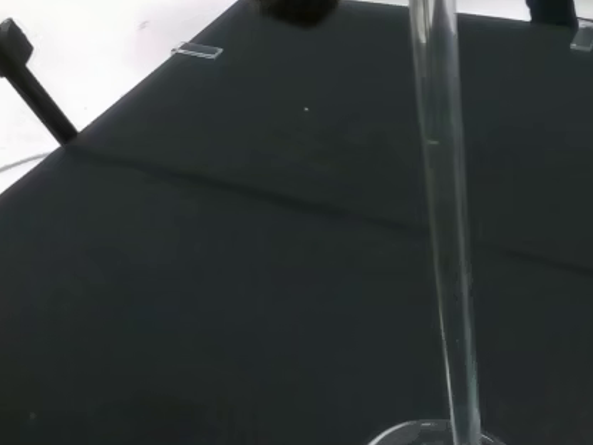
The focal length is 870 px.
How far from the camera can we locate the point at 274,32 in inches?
32.82

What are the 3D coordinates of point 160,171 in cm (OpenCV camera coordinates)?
(-10.3, -3.8, 65.4)

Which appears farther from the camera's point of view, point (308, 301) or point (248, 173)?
point (248, 173)

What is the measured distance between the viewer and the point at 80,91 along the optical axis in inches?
87.83

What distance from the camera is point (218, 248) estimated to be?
22.84 inches

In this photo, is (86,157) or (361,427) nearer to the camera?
(361,427)

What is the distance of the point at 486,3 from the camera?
2.500 meters

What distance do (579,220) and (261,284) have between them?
21.5 centimetres

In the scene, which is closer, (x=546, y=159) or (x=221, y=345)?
(x=221, y=345)

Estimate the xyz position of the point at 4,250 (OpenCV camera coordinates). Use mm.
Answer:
(-198, 19, 590)

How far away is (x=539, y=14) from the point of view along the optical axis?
6.784 feet

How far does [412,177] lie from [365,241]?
8.1cm

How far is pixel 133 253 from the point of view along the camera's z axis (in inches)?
22.87

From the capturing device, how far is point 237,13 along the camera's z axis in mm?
871

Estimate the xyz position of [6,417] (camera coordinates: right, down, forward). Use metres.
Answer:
(-0.158, 0.106, 0.478)

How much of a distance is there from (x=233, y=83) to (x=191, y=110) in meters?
0.054

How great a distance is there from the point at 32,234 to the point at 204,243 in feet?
0.404

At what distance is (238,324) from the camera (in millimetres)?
524

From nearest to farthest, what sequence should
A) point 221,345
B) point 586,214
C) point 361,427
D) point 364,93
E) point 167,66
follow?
point 361,427 < point 221,345 < point 586,214 < point 364,93 < point 167,66

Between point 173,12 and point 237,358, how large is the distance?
7.302ft

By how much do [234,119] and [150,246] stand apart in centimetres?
16.7

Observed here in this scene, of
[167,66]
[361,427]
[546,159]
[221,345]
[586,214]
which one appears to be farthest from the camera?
[167,66]

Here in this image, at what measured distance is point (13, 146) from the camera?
6.772 ft
